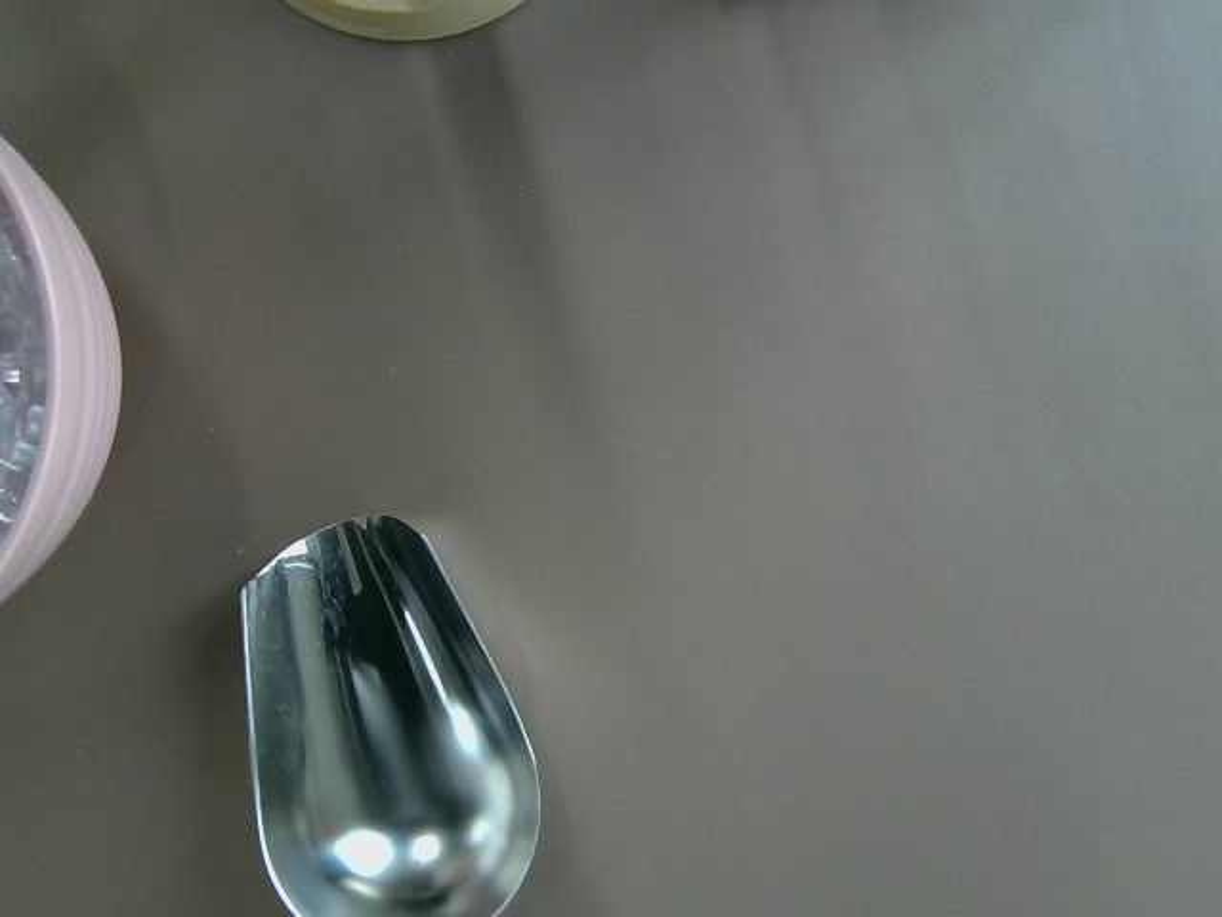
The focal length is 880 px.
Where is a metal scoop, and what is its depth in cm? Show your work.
Pixel: (392, 759)
Opposite edges: (251, 729), (514, 711)
Size in the image = √((514 − 251)² + (729 − 711)²) = 264 px
Physical size ≈ 9.3 cm
Distance from the camera = focal length × physical size ÷ size in the image = 880 × 9.3 ÷ 264 = 31.0 cm
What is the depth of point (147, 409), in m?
0.333
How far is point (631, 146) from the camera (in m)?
0.330
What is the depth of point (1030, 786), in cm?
34.0
